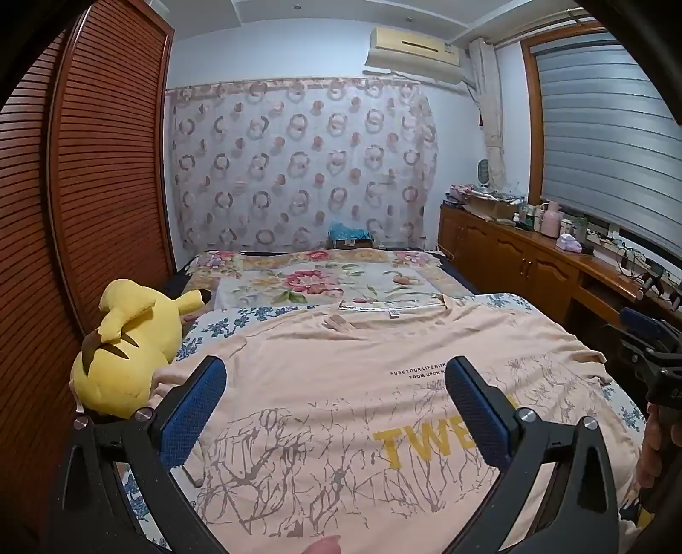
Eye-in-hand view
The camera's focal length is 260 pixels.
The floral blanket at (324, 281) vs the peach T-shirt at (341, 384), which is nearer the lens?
peach T-shirt

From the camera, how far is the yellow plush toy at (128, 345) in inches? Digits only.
16.5

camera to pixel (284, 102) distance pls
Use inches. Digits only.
64.1

